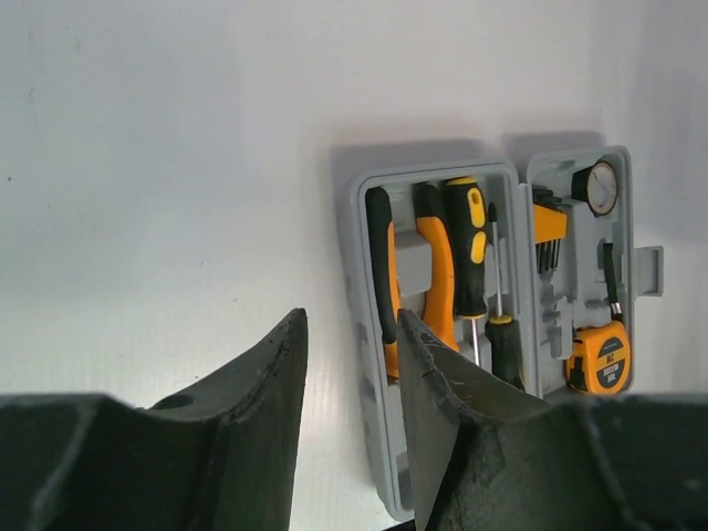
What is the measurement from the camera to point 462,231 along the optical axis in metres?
0.25

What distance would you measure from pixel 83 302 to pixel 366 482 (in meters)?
0.18

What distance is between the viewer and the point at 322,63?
22.1cm

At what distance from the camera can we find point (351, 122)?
0.23m

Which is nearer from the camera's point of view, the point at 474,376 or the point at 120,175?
the point at 474,376

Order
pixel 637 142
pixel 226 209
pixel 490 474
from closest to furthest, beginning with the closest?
1. pixel 490 474
2. pixel 226 209
3. pixel 637 142

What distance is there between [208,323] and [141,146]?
84mm

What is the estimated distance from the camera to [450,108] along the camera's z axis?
0.27 m

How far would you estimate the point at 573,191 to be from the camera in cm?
32.1

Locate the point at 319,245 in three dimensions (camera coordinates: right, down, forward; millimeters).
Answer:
(-20, -11, 229)

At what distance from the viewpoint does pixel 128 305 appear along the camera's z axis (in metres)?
0.19

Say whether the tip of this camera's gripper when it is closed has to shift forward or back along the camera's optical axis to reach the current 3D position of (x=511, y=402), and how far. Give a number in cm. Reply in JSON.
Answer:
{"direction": "back", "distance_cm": 7.8}

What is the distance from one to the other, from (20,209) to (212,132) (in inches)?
3.22

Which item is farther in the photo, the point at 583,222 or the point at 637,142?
the point at 637,142

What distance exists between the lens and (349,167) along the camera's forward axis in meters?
0.23

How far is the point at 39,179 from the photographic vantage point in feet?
0.55

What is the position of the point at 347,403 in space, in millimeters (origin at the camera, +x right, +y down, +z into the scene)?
(-5, 78, 246)

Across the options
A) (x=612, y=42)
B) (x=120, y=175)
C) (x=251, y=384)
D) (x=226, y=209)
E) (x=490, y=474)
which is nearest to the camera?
(x=490, y=474)

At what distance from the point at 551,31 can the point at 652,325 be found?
288 millimetres

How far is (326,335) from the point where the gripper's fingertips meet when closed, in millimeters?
90

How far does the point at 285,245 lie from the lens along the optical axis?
21.9cm

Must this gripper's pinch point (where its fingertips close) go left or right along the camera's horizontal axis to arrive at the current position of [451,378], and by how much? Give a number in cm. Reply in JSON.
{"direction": "right", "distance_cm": 2.1}

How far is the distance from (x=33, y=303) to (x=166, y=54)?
117 millimetres

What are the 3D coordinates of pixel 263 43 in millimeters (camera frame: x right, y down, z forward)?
(-45, -107, 205)

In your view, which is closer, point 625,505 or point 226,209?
point 625,505

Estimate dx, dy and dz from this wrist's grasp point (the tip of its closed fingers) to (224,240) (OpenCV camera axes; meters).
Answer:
(-0.061, -0.031, 0.055)

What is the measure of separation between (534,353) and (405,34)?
0.716ft
